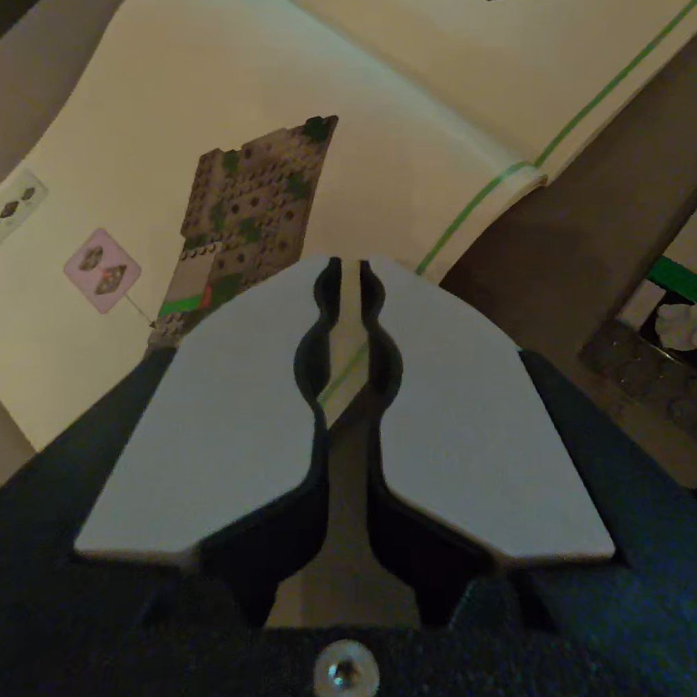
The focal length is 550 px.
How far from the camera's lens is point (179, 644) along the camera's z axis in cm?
5.4

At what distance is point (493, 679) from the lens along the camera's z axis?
0.170ft

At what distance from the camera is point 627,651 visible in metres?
0.058

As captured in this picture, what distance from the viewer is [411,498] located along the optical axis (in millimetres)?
72

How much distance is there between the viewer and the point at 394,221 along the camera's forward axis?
0.539 ft

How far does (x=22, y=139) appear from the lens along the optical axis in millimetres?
233

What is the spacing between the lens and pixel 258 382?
8.9 cm

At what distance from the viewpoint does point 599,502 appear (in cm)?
7.1

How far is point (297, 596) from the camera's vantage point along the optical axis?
0.569 feet
